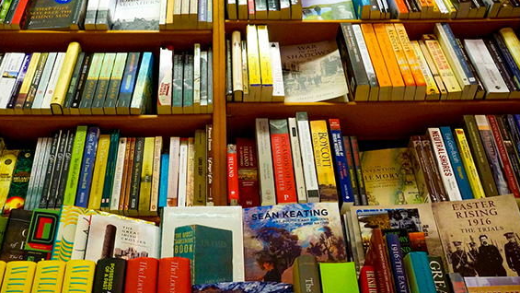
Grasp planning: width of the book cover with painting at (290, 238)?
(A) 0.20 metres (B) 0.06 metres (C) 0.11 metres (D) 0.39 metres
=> (A) 0.20 metres
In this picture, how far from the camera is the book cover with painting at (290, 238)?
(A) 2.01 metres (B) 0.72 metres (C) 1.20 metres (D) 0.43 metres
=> (C) 1.20 metres
